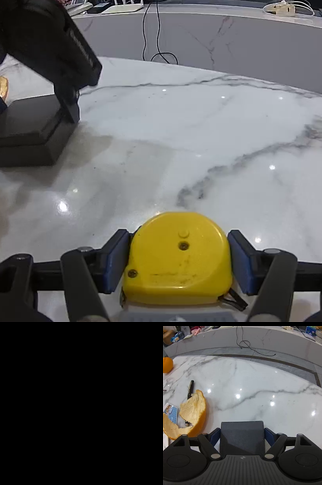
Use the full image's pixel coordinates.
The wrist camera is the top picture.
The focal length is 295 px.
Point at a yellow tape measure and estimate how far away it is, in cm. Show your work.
Location: (179, 256)
Opposite edges: (128, 259), (230, 259)
Apparent size = 230 - 128 = 102 px
Actual size: about 4.2 cm
Depth = focal length * actual size / apparent size = 295 * 4.2 / 102 = 12.1 cm
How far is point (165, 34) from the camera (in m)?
1.18
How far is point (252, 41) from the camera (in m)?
1.08
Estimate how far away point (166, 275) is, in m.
0.11
